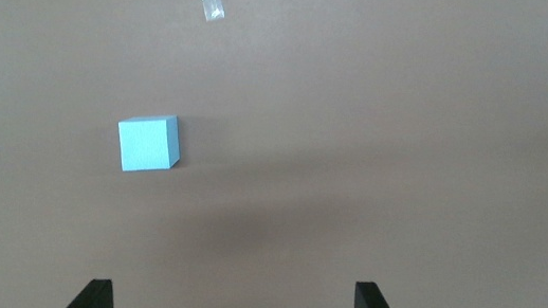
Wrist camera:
If the robot turns its camera a little to the left, does the light blue block located at (147, 143) move toward the middle of the view? -> Yes
Measuring sideways from the light blue block located at (147, 143), which edge of the frame, right or left, could a ruler reach in the shortest distance? -> Left
